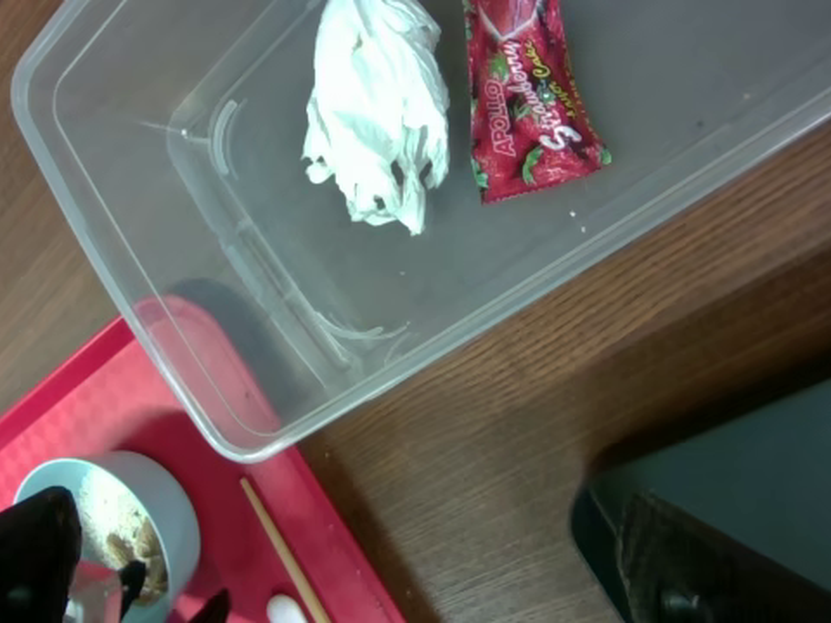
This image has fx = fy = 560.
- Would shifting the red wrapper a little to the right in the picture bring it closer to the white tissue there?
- No.
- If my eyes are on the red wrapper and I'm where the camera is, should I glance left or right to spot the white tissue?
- Left.
